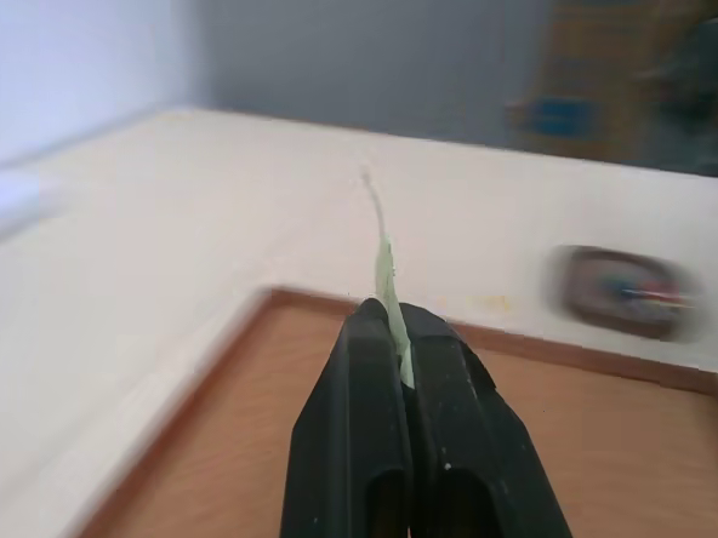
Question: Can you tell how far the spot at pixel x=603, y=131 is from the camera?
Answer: 87.8 cm

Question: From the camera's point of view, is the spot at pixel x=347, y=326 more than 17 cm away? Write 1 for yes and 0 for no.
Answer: 0

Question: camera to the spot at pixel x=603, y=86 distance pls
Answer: 86.5 cm

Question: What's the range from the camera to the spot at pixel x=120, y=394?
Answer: 27.8 cm

